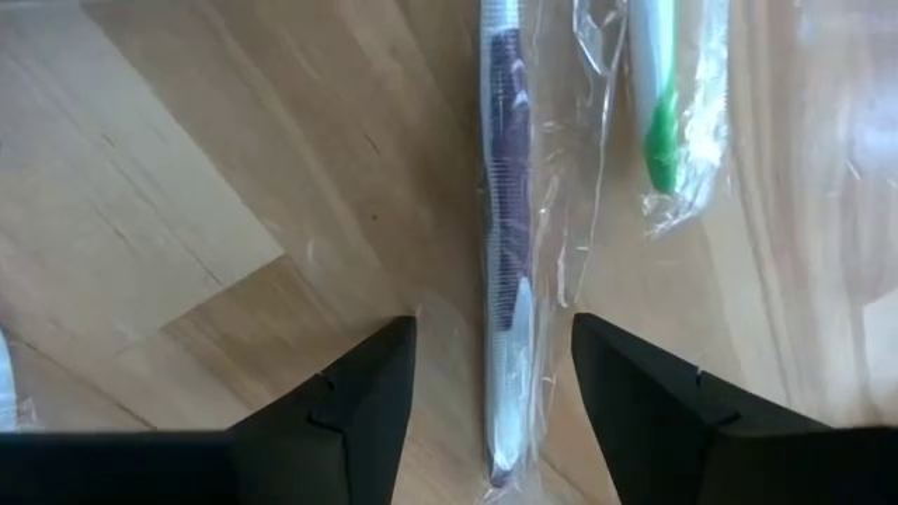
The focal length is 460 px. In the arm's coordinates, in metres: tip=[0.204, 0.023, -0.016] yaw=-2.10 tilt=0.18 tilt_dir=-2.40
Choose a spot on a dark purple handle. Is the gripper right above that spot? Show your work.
Dark purple handle: pixel (501, 240)
Where the gripper would land: (503, 329)
Offset right in the picture: about -0.004 m
Offset up in the picture: about 0.027 m
Picture right, in the arm's axes = (cos(yaw), sin(yaw)) = (cos(-2.10), sin(-2.10)) = (-0.505, -0.863)
Picture up, in the arm's axes = (-sin(yaw), cos(yaw)) = (0.863, -0.505)
Move = offset right * picture right + offset up * picture up = -0.004 * (-0.505, -0.863) + 0.027 * (0.863, -0.505) = (0.025, -0.010) m
New position = tip + move = (0.204, 0.023) + (0.025, -0.010) = (0.229, 0.013) m
Length of the move = sqrt(0.025^2 + (-0.010)^2) = 0.027 m
Lined up (within 0.02 m)? 0.027 >= 0.02, so no
